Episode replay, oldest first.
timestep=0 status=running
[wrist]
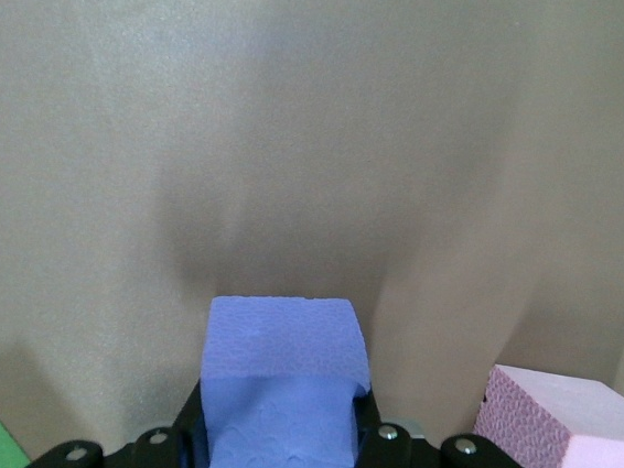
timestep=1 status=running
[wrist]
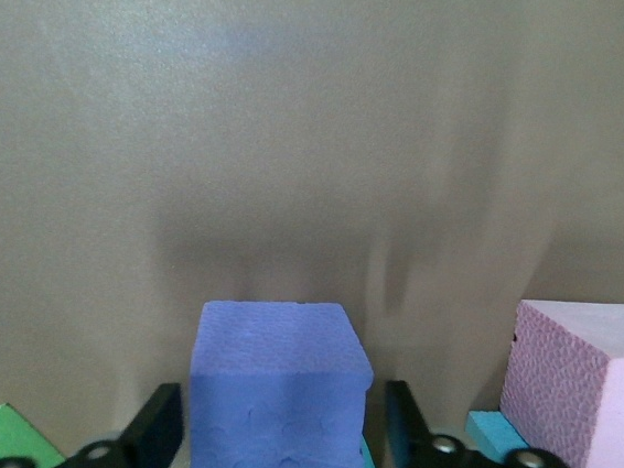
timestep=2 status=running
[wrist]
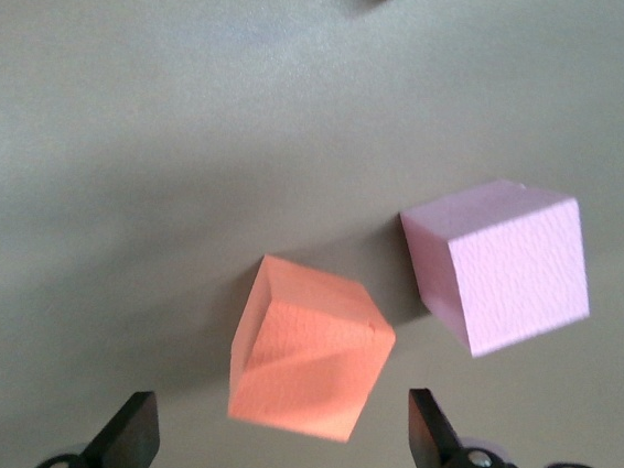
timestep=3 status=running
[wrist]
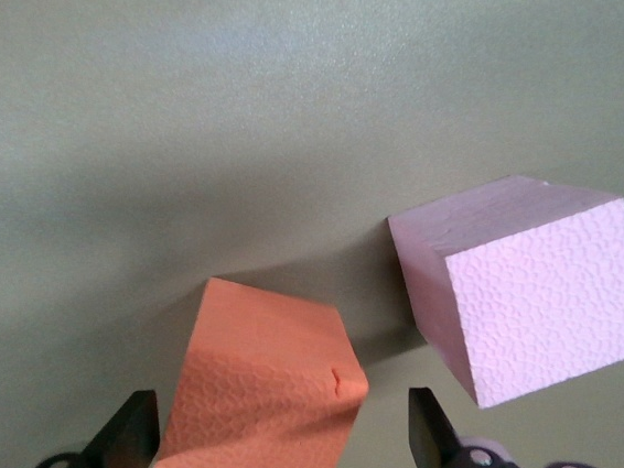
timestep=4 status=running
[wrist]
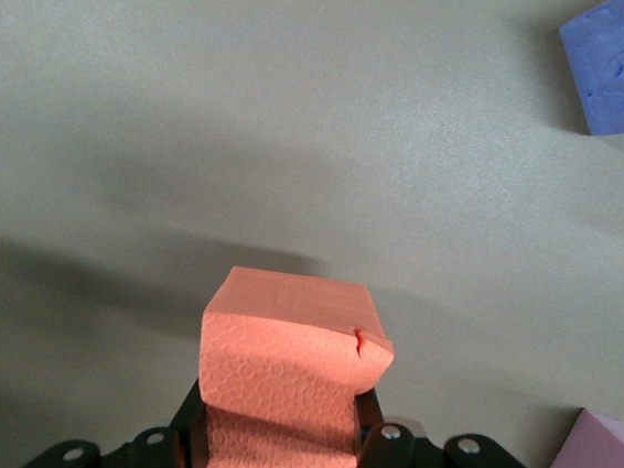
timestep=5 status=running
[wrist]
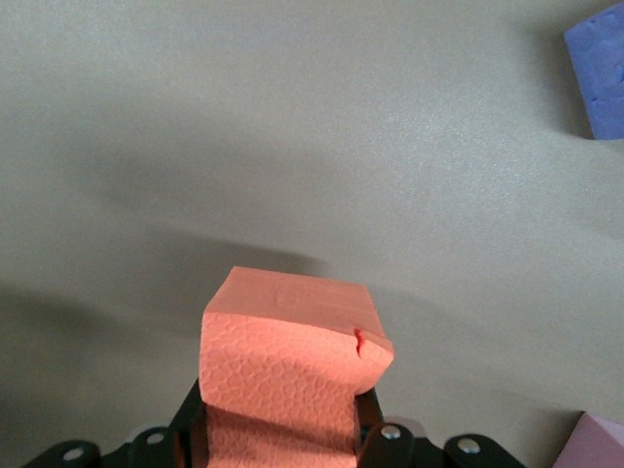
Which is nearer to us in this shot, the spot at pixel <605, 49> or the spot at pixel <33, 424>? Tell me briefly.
Should be the spot at pixel <605, 49>.
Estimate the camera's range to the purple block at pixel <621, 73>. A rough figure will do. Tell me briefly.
It's 19 cm away.
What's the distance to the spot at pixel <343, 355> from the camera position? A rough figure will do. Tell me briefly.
It's 13 cm away.
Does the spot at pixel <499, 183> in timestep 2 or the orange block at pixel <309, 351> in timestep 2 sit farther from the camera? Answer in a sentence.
The spot at pixel <499, 183> in timestep 2 is the more distant one.
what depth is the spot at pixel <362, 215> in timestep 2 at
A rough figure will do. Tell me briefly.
It's roughly 23 cm from the lens.
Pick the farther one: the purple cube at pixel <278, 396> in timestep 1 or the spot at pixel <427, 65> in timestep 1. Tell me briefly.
The spot at pixel <427, 65> in timestep 1 is deeper.
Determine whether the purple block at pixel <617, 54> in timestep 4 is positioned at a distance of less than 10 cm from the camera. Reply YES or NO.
NO.
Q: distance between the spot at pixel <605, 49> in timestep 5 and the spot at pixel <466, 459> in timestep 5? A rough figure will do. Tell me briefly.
Close to 19 cm.
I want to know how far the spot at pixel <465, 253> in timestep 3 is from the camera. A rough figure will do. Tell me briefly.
The depth is 13 cm.
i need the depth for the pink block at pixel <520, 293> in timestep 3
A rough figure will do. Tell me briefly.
Somewhere near 13 cm.
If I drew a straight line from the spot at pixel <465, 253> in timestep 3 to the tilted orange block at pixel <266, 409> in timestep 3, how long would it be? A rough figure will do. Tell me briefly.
Somewhere around 8 cm.
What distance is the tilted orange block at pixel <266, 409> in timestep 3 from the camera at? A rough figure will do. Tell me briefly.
Approximately 13 cm.
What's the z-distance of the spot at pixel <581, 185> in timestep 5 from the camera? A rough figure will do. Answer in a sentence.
The spot at pixel <581, 185> in timestep 5 sits about 23 cm away.
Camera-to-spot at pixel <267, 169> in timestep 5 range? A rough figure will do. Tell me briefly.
Its depth is about 23 cm.
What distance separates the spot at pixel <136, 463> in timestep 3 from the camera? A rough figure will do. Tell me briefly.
It's about 13 cm away.
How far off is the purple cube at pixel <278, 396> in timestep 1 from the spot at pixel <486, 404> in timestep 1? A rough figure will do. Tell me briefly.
It comes to 14 cm.
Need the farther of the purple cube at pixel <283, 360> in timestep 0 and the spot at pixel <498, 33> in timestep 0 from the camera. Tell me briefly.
I think the spot at pixel <498, 33> in timestep 0.
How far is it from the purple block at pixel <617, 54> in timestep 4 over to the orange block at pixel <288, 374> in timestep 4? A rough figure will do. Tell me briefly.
That's roughly 19 cm.
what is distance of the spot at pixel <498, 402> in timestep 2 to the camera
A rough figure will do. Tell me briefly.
That's 28 cm.
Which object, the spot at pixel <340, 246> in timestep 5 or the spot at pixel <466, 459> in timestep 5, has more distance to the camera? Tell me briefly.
That would be the spot at pixel <340, 246> in timestep 5.
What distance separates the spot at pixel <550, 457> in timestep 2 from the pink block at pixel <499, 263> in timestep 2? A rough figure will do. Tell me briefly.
Roughly 22 cm.
